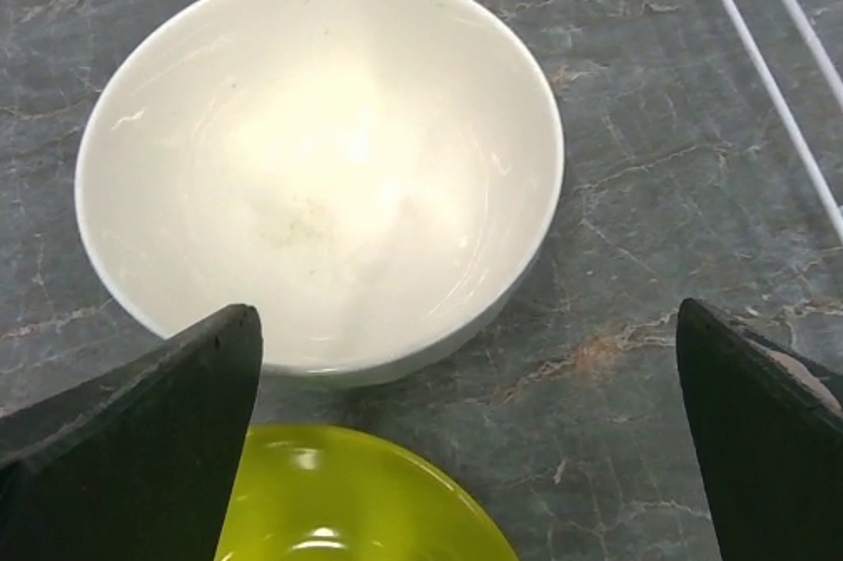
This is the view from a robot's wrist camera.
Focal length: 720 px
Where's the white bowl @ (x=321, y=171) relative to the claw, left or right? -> left
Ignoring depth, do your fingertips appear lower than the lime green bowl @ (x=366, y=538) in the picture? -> no
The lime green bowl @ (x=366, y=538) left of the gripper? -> yes
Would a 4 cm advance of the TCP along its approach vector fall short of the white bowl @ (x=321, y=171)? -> yes
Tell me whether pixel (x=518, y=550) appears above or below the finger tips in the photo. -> below
